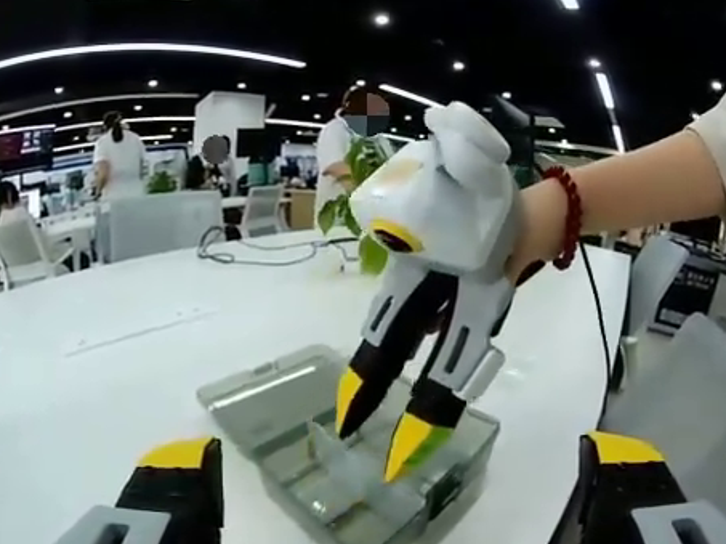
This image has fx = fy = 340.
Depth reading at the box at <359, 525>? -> roughly 7.3 inches
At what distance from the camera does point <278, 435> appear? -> roughly 9.1 inches
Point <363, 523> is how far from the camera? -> roughly 7.4 inches
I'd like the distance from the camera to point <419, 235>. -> roughly 5.8 inches
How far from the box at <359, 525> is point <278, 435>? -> roughly 3.6 inches
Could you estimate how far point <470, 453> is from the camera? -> roughly 7.8 inches
